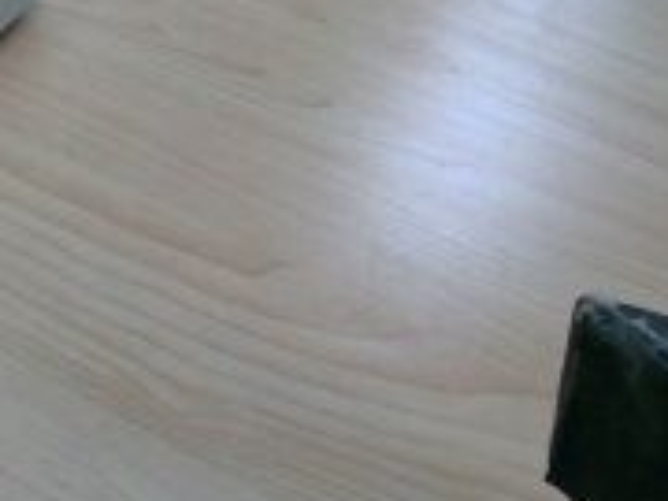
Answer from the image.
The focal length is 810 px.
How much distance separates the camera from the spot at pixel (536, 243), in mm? 337 millimetres
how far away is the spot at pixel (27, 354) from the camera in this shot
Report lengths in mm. 231 millimetres
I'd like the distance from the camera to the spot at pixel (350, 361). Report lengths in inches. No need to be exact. 11 inches
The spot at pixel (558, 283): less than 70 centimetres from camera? yes
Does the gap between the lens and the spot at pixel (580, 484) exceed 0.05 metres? yes
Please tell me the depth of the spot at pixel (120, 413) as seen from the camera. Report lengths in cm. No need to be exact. 23 centimetres
